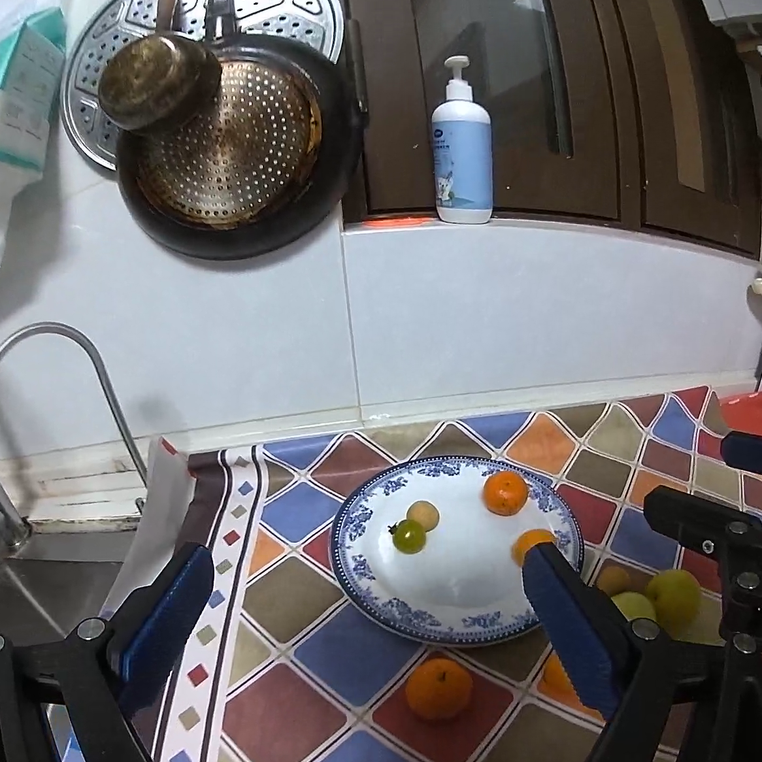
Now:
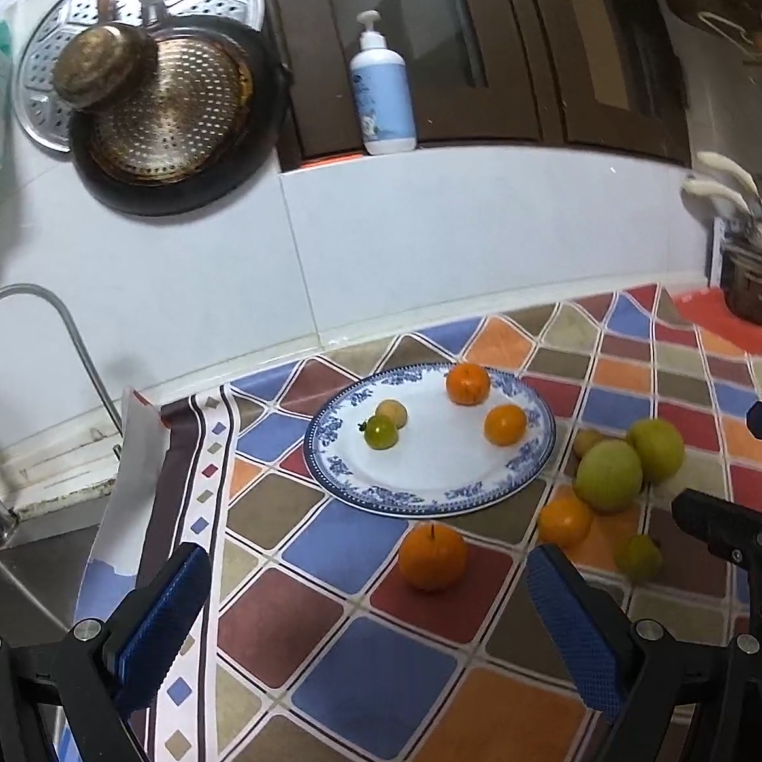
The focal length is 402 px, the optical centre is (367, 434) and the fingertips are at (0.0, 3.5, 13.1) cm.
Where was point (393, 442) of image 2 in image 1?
[420, 547]
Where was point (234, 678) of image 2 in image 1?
out of view
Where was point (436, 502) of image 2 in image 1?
[452, 630]
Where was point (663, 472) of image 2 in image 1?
[675, 625]
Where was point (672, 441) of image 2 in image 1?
[689, 594]
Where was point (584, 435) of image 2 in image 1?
[610, 569]
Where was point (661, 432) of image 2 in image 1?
[681, 585]
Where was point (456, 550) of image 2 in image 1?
[462, 686]
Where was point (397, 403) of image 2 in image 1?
[429, 505]
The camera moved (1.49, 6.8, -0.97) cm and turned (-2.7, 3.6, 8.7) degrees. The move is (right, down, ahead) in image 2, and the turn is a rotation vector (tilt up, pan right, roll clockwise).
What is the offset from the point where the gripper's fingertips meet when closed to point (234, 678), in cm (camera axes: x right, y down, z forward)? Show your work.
Same point in image 1: out of view, so can't triangulate
Estimated depth ≈ 19.7 cm
Right of the camera ≈ -7.9 cm
Down from the camera ≈ 14.5 cm
From the fingertips = (right, down, depth) − fingertips = (-7.9, 14.5, 19.7) − (0.0, 3.5, 13.1) = (-7.9, 11.0, 6.6) cm
Between the fingers? no
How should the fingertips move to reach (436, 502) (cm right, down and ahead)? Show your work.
Same point in image 1: (452, 630)
Lens distortion: too large to triangulate
Estimated depth ≈ 27.1 cm
Right of the camera = (x − centre x) × depth / focal length = (436 − 367) × 27.1 / 402 = 4.7 cm
Down from the camera = (y − centre y) × depth / focal length = (502 − 434) × 27.1 / 402 = 4.6 cm
From the fingertips = (right, down, depth) − fingertips = (4.7, 4.6, 27.1) − (0.0, 3.5, 13.1) = (4.7, 1.1, 14.0) cm
Between the fingers? no
